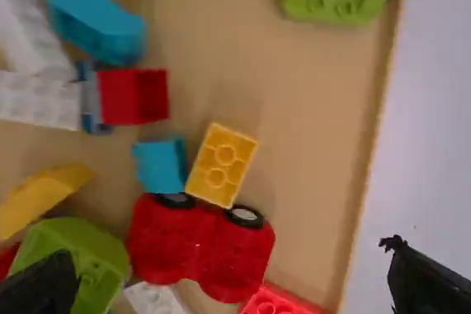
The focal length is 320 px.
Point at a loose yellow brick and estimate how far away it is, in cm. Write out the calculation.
Location: (222, 166)
Edges: (206, 200), (235, 130)
Size in the image = sqrt((235 - 206)^2 + (200 - 130)^2) = 76 px
Actual size: about 4.8 cm
Depth = focal length * actual size / size in the image = 320 * 4.8 / 76 = 20.2 cm
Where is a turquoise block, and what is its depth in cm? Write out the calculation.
Location: (161, 166)
Edges: (158, 141), (164, 193)
Size in the image = sqrt((164 - 158)^2 + (193 - 141)^2) = 52 px
Actual size: about 3.4 cm
Depth = focal length * actual size / size in the image = 320 * 3.4 / 52 = 20.9 cm
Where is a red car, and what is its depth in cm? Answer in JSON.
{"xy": [201, 249], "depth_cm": 21.2}
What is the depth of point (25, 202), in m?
0.20
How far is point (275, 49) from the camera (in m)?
0.21
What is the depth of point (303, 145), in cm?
22.1
